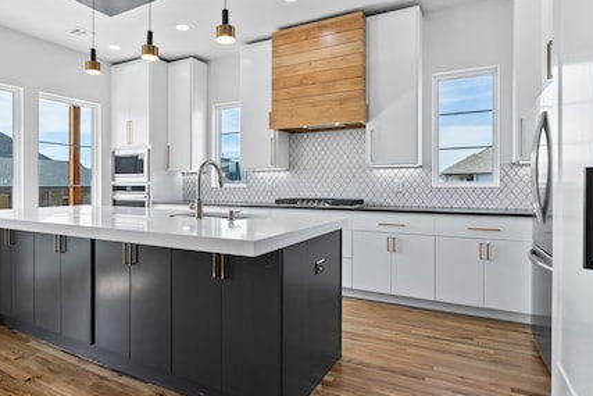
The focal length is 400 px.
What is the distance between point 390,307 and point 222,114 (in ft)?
11.0

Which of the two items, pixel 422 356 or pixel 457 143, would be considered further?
pixel 457 143

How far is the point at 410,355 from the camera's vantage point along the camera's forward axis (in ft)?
9.19

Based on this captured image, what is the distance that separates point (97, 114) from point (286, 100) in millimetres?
2905

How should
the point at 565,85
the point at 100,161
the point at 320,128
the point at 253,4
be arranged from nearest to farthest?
the point at 565,85, the point at 253,4, the point at 320,128, the point at 100,161

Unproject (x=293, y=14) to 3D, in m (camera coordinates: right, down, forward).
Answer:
(-0.04, -1.92, 4.03)

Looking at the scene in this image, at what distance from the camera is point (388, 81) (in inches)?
157

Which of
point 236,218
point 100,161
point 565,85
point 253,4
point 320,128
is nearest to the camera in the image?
point 565,85

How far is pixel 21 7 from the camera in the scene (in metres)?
3.57

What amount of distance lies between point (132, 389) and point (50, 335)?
95 centimetres

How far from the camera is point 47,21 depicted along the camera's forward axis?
3912 mm

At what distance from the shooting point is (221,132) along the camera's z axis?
551cm

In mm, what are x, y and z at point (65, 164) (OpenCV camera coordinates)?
(-3092, -445, 4970)

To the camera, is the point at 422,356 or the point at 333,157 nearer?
the point at 422,356

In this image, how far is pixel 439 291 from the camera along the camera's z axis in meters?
3.69

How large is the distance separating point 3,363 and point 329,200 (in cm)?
326

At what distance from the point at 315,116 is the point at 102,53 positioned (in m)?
3.16

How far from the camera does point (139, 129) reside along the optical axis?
5.24m

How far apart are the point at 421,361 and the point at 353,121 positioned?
2.25 meters

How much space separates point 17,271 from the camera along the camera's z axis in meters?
2.82

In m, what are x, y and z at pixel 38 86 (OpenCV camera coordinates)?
(-3.16, -1.36, 4.44)

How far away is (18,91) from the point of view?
4.27 metres
